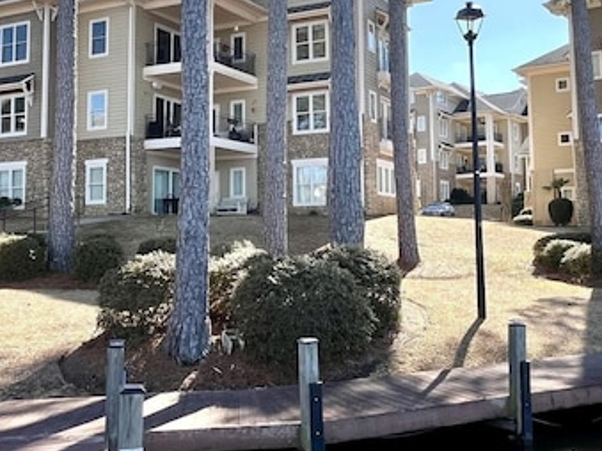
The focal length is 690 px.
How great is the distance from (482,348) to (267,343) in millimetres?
3361

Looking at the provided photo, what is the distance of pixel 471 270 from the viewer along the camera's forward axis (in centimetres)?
1660

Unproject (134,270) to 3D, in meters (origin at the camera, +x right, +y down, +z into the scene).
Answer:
(-2.32, 0.61, 9.85)

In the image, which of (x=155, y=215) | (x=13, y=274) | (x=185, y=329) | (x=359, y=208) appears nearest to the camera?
(x=185, y=329)

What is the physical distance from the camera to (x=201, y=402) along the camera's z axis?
7516mm

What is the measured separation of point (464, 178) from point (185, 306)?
45.5 meters

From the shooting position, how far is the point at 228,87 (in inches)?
1133

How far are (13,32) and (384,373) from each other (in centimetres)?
2562

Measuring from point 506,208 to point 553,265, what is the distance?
22367 millimetres

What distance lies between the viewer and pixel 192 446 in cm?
648

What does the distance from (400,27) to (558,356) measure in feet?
32.3

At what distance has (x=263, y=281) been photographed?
893 centimetres

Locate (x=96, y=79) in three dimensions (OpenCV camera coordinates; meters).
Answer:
(-8.04, -5.83, 27.23)

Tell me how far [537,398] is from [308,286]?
9.92ft

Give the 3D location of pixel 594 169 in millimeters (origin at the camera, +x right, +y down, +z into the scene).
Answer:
(7205, -1377, 16454)

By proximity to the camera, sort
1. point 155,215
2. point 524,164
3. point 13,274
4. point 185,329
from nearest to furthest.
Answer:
point 185,329
point 13,274
point 155,215
point 524,164

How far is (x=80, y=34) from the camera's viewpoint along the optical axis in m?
27.7

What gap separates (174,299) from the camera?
8.96m

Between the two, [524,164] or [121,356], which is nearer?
[121,356]

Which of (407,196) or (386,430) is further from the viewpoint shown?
(407,196)

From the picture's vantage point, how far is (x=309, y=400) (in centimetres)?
641

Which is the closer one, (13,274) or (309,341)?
(309,341)

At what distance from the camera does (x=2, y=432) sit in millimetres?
6664
